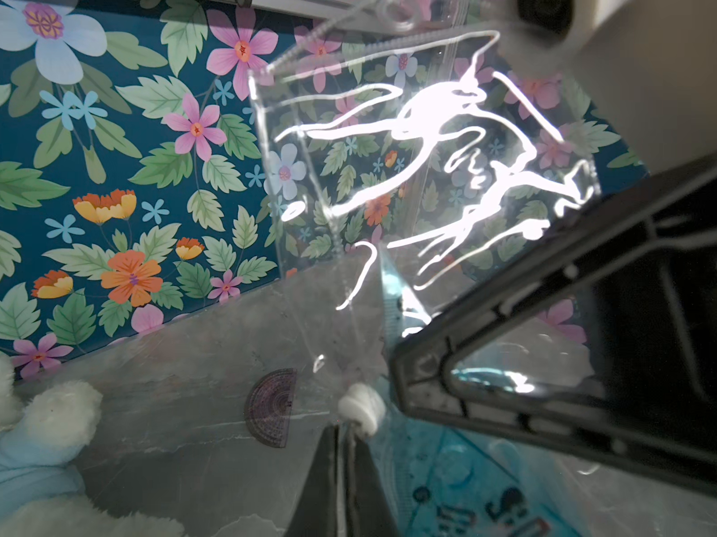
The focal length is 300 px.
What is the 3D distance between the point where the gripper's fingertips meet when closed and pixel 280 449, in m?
0.28

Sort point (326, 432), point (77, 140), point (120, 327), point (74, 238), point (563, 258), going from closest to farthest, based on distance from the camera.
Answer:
point (563, 258)
point (326, 432)
point (77, 140)
point (74, 238)
point (120, 327)

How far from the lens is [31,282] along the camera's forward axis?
13.24 inches

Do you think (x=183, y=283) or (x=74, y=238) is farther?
(x=183, y=283)

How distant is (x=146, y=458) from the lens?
0.30 m

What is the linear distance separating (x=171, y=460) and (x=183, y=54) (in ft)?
1.40

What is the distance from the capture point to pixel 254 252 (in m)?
0.53

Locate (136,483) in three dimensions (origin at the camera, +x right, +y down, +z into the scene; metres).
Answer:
(-0.219, 0.199, 0.286)

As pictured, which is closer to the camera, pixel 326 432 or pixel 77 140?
pixel 326 432

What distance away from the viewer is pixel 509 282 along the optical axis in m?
0.07

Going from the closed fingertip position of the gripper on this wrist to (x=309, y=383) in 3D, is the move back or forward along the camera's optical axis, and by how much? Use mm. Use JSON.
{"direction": "forward", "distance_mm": 308}

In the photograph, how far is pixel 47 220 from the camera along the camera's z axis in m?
0.33

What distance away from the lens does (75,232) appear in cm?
34.6

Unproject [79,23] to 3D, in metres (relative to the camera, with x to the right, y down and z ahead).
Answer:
(-0.269, -0.223, 0.280)

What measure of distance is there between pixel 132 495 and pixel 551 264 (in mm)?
392

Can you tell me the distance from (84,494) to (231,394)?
15.8 centimetres

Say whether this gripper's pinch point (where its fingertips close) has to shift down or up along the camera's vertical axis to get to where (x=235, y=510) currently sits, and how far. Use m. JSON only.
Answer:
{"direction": "down", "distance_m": 0.166}

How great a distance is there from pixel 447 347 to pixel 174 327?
1.584ft

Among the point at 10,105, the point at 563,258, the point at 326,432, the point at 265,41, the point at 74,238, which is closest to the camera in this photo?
the point at 563,258

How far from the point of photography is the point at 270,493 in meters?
0.29

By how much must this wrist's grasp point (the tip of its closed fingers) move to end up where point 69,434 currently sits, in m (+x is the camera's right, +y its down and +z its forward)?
(-0.220, 0.069, 0.127)

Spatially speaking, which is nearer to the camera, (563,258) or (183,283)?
(563,258)

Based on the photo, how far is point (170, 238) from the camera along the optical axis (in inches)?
16.68

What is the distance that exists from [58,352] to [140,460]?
20.6 cm

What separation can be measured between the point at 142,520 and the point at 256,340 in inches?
10.23

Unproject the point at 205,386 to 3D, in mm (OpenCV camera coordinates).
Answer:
(-196, 142, 377)

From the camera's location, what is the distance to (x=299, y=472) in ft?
1.03
